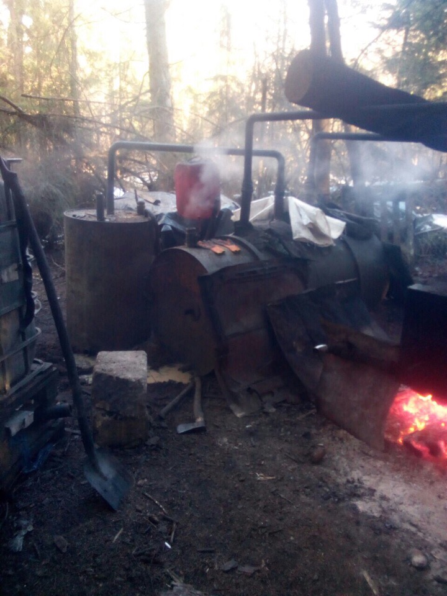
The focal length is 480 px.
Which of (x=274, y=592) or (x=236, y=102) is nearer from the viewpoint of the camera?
(x=274, y=592)

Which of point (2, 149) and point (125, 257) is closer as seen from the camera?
point (125, 257)

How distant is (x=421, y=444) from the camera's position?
369 centimetres

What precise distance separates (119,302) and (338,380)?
2668 millimetres

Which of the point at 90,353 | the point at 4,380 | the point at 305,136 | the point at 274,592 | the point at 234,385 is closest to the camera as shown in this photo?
the point at 274,592

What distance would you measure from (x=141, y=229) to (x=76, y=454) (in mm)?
2650

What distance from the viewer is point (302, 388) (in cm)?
472

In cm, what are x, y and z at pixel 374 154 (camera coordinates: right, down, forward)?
(370, -350, 1180)

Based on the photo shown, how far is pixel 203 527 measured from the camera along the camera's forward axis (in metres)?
3.05

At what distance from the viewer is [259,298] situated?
5.00m

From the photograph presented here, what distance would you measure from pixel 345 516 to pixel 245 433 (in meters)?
1.21

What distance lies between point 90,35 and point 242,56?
7.07m

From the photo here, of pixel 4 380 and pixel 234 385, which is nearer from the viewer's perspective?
pixel 4 380

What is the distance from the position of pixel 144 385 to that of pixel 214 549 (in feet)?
4.42

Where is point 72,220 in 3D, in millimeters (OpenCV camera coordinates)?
(-1675, -860, 5367)

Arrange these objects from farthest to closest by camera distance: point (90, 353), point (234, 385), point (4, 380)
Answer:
point (90, 353), point (234, 385), point (4, 380)

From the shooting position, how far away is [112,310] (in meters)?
5.54

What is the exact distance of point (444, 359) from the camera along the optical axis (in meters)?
3.34

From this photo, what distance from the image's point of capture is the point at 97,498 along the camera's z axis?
3229mm

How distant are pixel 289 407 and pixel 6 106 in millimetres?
8415

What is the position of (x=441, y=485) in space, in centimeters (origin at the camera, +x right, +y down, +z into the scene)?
(154, 133, 341)

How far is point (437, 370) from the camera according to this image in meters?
3.39

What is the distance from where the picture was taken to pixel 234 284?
15.8 feet
